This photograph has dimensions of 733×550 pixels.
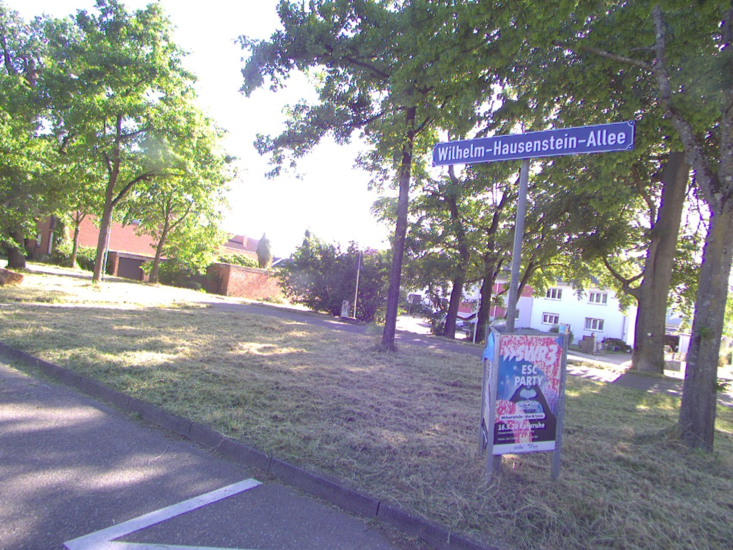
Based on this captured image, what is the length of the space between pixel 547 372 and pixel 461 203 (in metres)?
21.9

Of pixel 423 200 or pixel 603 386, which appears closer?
pixel 603 386

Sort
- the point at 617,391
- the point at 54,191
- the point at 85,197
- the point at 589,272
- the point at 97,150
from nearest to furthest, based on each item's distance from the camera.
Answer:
the point at 617,391 → the point at 97,150 → the point at 54,191 → the point at 85,197 → the point at 589,272

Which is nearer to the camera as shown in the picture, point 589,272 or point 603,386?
point 603,386

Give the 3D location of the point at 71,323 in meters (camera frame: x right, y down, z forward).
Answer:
(-5.79, 0.91, 8.68)

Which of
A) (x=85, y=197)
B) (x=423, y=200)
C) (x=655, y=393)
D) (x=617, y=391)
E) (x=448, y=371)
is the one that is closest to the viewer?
(x=448, y=371)

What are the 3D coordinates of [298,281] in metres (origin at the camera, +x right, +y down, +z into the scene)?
(-3.35, 0.29, 21.83)

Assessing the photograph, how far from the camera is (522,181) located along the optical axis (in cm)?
346

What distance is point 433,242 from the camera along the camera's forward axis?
25.3m

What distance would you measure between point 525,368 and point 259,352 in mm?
5555

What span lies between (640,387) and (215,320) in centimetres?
1124

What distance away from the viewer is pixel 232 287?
101 feet

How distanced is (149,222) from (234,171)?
8075 millimetres

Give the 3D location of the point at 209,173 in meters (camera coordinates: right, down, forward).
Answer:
(-6.03, -3.72, 17.25)

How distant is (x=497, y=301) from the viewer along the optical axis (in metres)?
25.4

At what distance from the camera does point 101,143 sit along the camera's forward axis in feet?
51.4

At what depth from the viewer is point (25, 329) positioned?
7.34 metres

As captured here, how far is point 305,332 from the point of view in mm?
12381

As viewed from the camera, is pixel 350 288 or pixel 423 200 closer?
pixel 350 288

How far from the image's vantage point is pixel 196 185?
19.7 metres

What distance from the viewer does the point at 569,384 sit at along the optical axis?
11.8ft

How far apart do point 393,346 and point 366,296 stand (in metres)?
12.2

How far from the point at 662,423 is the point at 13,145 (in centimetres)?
2253
